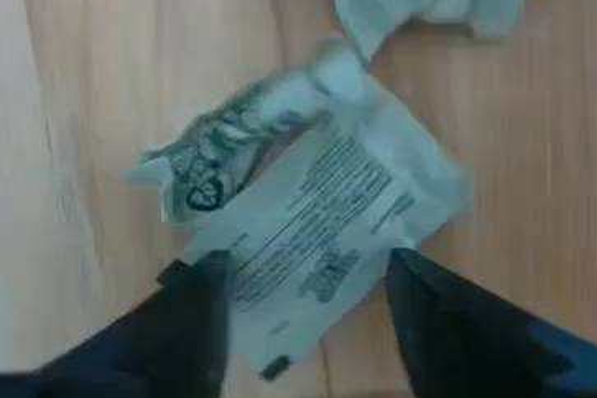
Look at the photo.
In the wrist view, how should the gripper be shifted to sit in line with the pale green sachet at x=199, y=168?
left by 2.3 cm, up by 2.1 cm
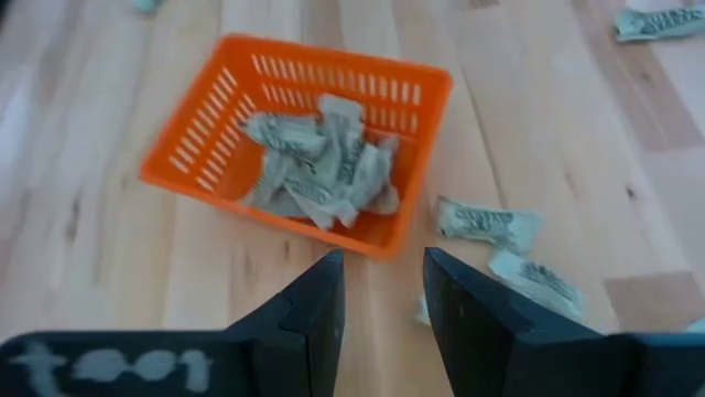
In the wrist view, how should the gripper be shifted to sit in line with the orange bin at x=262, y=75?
left by 7.6 cm, up by 5.3 cm
